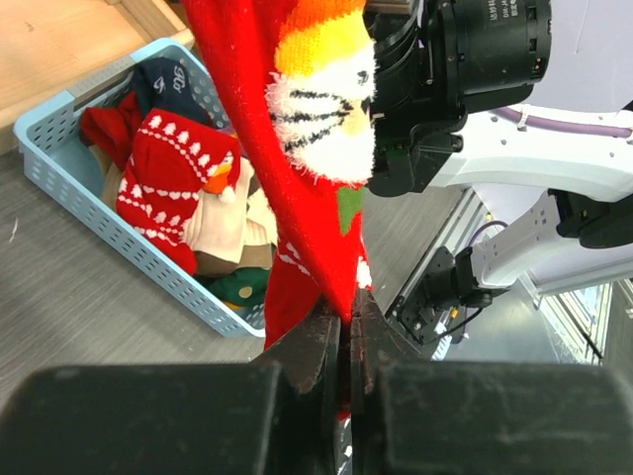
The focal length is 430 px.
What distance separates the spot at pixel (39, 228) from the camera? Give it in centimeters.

around 43.6 centimeters

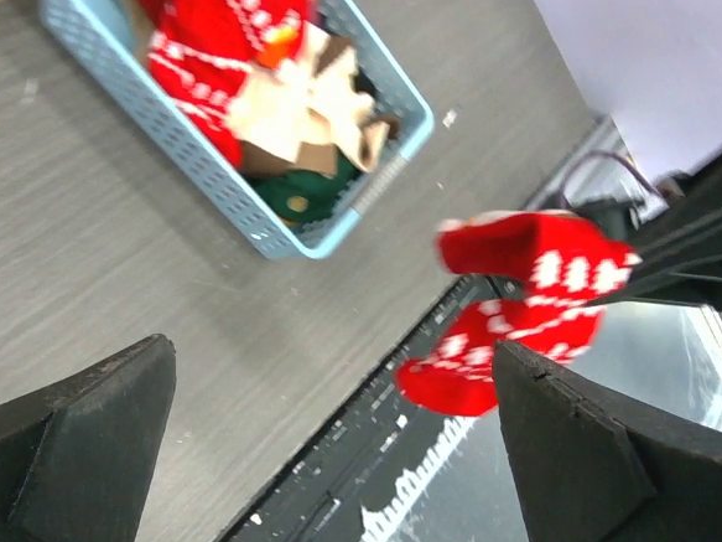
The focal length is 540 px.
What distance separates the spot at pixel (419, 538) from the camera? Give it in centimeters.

around 55.1 centimeters

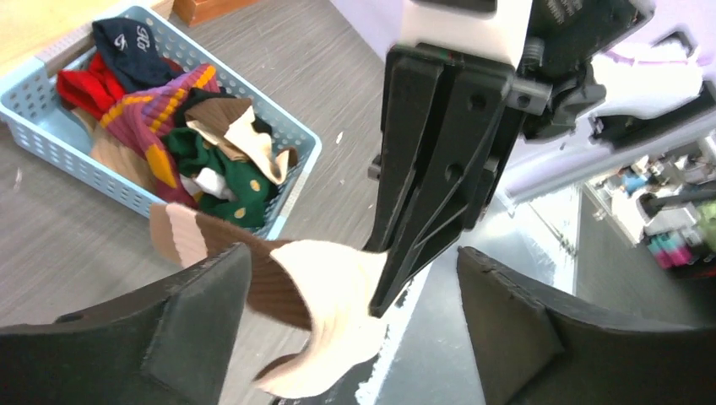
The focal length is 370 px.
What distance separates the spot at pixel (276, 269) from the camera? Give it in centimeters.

around 17.6 centimeters

